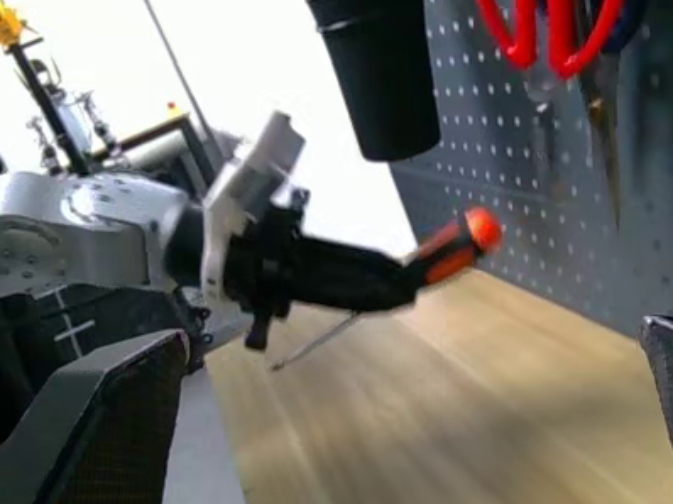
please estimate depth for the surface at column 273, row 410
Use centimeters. The surface at column 273, row 410 sits about 59.6 cm away.
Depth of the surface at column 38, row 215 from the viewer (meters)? That's 0.364 m.
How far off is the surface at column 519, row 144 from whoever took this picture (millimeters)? Depth: 483 mm.
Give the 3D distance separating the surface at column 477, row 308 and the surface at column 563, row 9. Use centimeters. roughly 34.1 cm
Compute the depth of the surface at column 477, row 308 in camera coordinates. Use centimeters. Roughly 60.5 cm.
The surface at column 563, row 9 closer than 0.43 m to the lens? yep
